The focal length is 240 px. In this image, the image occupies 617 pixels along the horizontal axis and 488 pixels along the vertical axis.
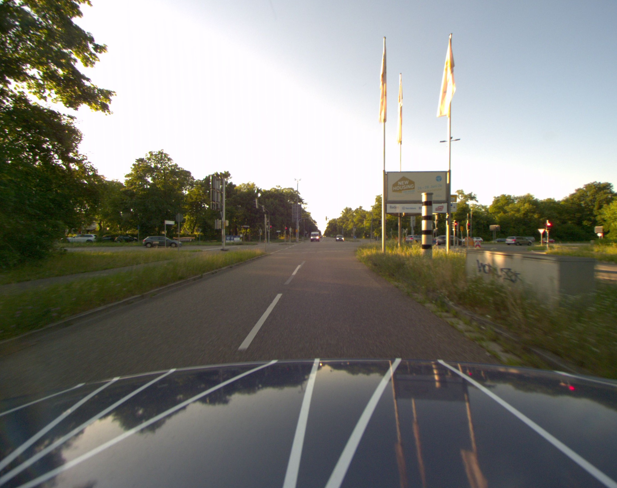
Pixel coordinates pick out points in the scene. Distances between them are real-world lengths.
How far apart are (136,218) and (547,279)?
206 ft

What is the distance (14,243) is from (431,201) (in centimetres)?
1708

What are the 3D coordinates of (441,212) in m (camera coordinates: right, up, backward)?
(6.68, 1.59, -11.67)

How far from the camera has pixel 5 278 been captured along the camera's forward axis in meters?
8.59

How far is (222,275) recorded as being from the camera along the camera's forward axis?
10.6 m

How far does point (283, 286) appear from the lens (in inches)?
310

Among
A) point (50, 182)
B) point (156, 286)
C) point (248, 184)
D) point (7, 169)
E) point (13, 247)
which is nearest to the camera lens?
point (156, 286)

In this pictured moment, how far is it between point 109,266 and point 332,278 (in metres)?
10.9

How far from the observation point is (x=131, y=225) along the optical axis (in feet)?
175

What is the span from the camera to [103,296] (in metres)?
5.61

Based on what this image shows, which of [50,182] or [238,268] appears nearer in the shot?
[238,268]

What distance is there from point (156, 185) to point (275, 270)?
151 ft

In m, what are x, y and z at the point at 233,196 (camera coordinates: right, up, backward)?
(-18.49, 12.05, -60.87)

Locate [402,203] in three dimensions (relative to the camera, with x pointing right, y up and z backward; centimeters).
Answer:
(475, 203, -1178)

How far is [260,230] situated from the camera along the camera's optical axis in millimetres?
55529

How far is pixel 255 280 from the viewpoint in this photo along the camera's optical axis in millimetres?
9073

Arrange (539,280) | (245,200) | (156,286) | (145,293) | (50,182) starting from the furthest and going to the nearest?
(245,200) → (50,182) → (156,286) → (145,293) → (539,280)

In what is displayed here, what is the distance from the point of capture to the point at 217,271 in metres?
11.0

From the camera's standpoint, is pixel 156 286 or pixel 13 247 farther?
pixel 13 247

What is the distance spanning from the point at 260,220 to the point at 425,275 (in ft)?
198

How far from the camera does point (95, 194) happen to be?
14853mm

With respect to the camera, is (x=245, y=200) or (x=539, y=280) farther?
(x=245, y=200)

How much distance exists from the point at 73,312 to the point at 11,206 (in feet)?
29.2
